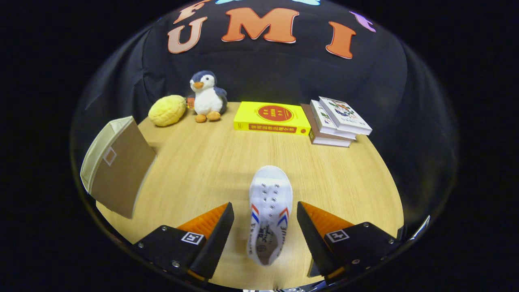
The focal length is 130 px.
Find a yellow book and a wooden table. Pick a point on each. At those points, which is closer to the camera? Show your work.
Yellow book: at (272, 117), depth: about 43.1 cm
Wooden table: at (202, 162), depth: about 32.4 cm
Compare the depths: 32.4 < 43.1
Closer: wooden table
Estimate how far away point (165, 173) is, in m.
0.280
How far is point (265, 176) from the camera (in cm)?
26.1
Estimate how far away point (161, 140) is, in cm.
37.2
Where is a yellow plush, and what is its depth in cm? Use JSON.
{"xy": [167, 110], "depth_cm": 38.4}
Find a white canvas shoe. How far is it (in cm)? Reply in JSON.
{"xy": [269, 211], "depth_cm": 20.6}
